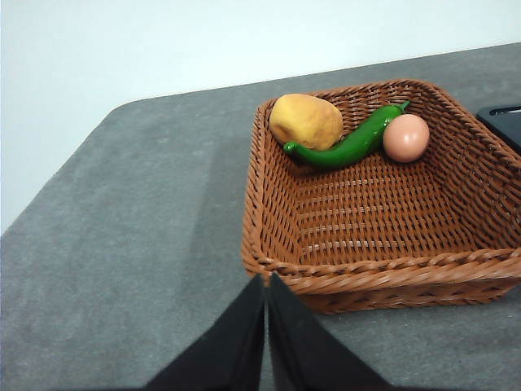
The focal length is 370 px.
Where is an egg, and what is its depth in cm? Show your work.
Position in the image: (405, 134)
Edge pixels: (398, 161), (413, 115)
Size in pixels = √((413 − 398)² + (161 − 115)²) = 48 px
Actual size ≈ 4.8 cm
Distance = focal length × actual size ÷ size in pixels = 370 × 4.8 ÷ 48 = 37.0 cm
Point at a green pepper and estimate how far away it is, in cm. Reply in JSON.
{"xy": [364, 140], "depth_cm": 38.2}
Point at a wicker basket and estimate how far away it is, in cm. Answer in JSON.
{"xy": [378, 232], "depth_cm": 29.9}
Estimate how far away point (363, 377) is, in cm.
6.9
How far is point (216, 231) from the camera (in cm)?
34.5
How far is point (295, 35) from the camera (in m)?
0.675
